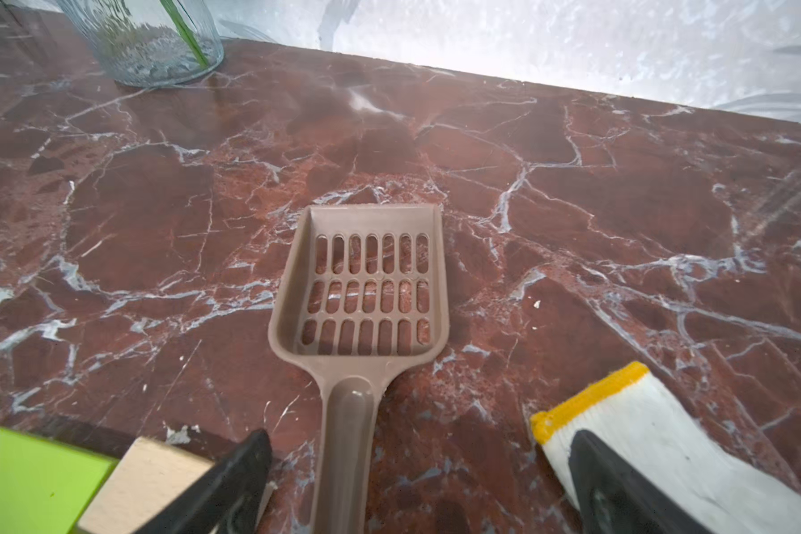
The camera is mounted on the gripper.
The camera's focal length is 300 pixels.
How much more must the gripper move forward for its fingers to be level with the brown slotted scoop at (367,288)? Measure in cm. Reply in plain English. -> Ignoring sideways offset, the brown slotted scoop at (367,288) is ahead of the fingertips along the approach axis by 10.0 cm.
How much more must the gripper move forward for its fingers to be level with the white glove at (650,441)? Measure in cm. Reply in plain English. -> Ignoring sideways offset, the white glove at (650,441) is ahead of the fingertips along the approach axis by 2.6 cm.
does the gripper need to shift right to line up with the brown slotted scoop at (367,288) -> No.
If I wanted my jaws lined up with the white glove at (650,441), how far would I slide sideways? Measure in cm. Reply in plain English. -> For the fingers to line up with the white glove at (650,441), the hand should shift 10.2 cm right.
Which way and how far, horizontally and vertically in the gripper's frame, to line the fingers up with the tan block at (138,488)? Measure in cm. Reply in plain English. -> Aligning the claw with the tan block at (138,488) in the gripper frame takes 11.1 cm left and 3.6 cm down.
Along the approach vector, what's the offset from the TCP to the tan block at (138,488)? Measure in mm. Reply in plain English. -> Along the gripper's pointing direction, the tan block at (138,488) lies ahead of the fingertips by 6 mm.
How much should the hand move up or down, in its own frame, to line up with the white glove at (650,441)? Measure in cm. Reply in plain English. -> In the gripper's frame, the vertical correction needed to align with the white glove at (650,441) is 3.6 cm down.
